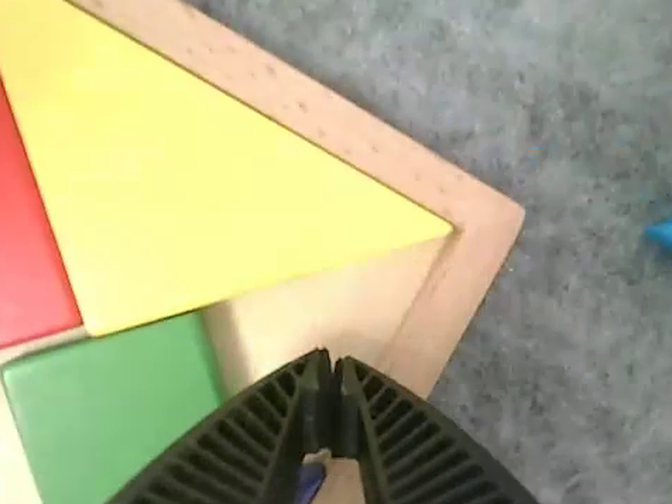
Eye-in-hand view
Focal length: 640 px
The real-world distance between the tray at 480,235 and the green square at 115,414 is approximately 7.7 cm.
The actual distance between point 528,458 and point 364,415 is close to 5.3 cm.
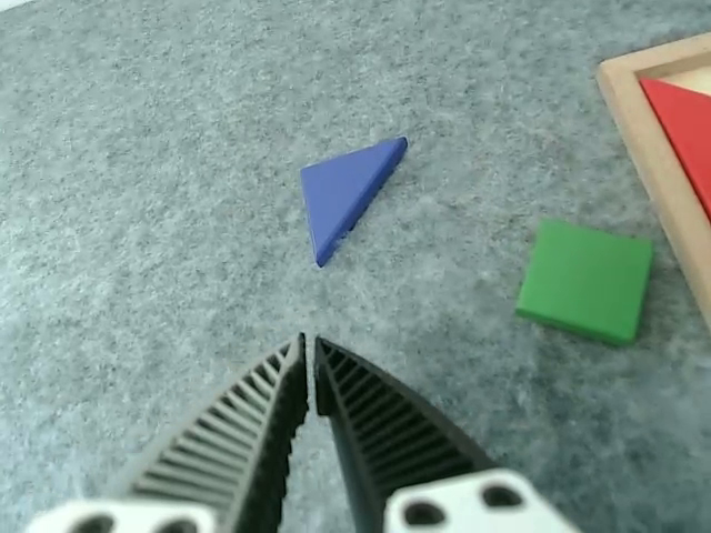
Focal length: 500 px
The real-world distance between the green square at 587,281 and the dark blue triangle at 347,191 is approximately 9.5 cm.
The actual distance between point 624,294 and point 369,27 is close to 17.5 cm.
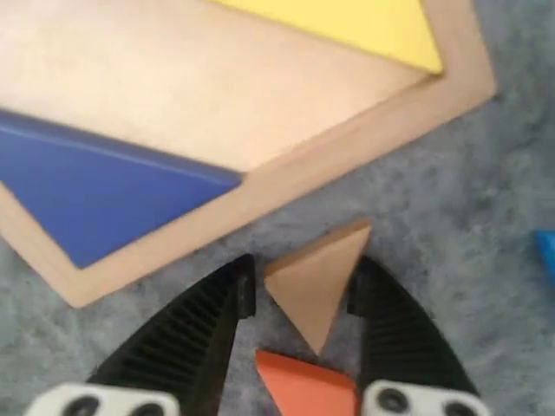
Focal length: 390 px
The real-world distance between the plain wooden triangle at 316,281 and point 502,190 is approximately 6.0 cm.
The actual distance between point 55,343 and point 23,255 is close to 3.9 cm.
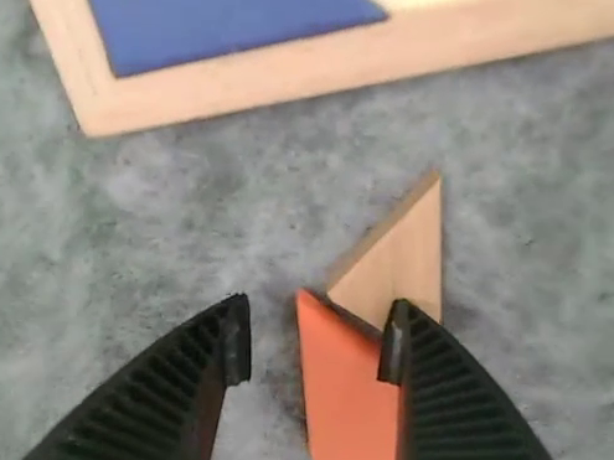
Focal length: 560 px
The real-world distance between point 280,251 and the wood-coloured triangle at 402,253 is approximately 2.7 cm.
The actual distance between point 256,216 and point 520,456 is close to 6.8 cm.
